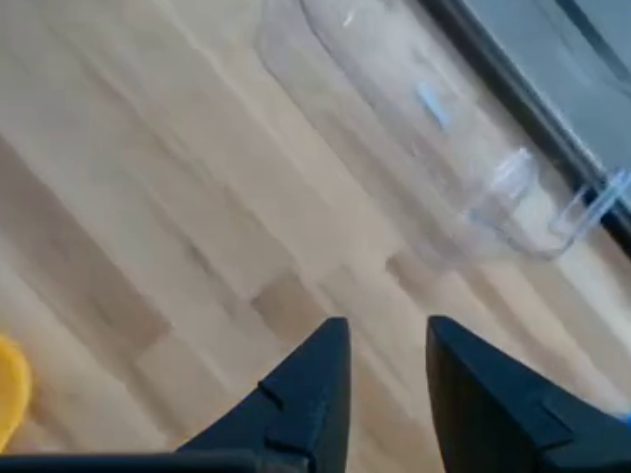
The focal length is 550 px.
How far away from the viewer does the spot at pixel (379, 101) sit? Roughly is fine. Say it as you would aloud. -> forty-two centimetres
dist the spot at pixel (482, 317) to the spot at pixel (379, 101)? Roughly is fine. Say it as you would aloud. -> eighteen centimetres
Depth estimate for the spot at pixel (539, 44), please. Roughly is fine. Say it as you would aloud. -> forty-six centimetres
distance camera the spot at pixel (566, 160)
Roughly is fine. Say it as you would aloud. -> forty-five centimetres
